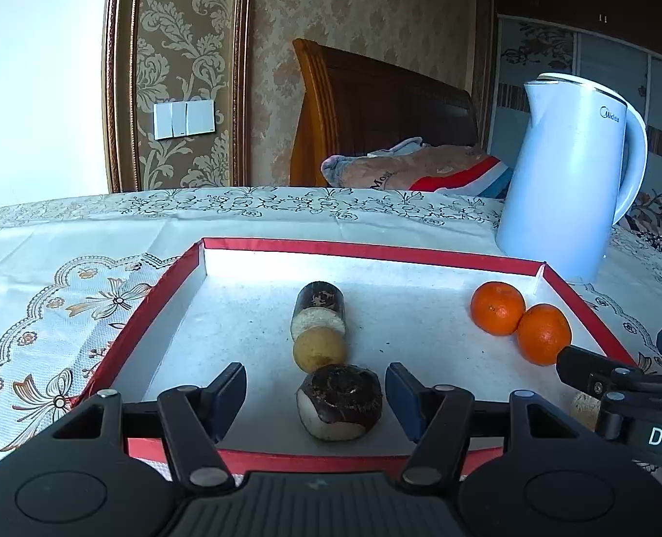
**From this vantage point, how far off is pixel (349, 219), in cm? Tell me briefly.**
Its depth is about 45.7 cm.

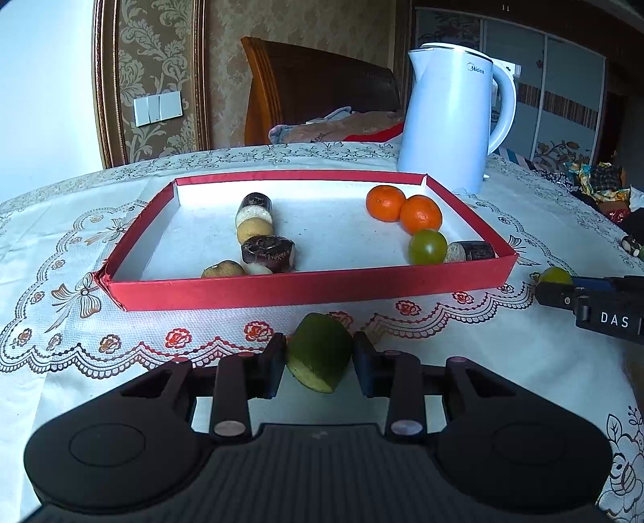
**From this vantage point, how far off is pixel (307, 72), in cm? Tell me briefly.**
Its depth is about 125.6 cm.

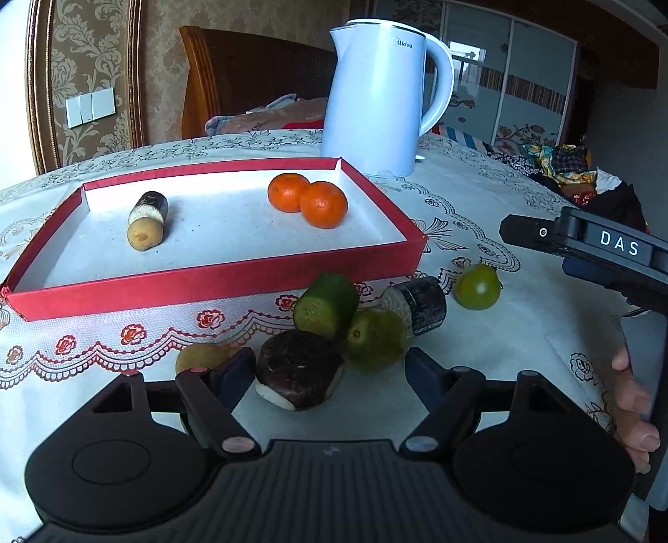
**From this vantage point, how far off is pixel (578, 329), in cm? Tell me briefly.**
Its depth is about 20.9 cm.

